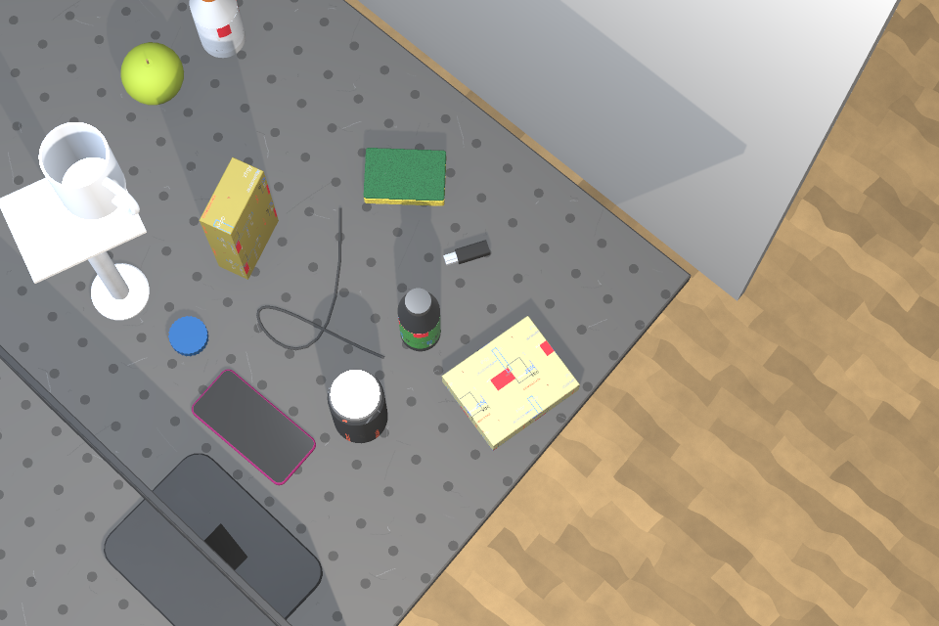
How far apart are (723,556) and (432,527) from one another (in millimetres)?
1007

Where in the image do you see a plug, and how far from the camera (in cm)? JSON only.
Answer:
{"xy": [468, 253], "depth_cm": 240.7}

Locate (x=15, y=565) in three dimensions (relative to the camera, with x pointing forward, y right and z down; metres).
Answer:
(2.326, -0.531, 0.295)

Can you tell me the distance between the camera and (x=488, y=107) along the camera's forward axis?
341.7 cm

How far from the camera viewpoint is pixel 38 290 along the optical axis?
2409 mm

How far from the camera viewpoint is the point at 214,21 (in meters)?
2.375

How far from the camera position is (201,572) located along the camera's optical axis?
2.315 m

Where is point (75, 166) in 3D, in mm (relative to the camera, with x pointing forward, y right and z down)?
(2110, -417, -155)

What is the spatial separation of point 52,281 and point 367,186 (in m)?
0.398

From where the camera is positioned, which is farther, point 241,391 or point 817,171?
point 817,171

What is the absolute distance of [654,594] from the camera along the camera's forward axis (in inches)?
126.43

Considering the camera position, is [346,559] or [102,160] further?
[346,559]

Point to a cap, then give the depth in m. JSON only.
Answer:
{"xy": [188, 335], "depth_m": 2.382}

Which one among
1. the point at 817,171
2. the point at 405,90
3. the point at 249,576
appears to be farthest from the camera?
the point at 817,171

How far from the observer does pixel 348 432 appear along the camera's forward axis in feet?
7.558

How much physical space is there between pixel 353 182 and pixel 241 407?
1.022 ft

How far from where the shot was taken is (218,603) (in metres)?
2.307

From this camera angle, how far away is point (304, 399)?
237.7 cm

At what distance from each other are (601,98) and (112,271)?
97.1cm
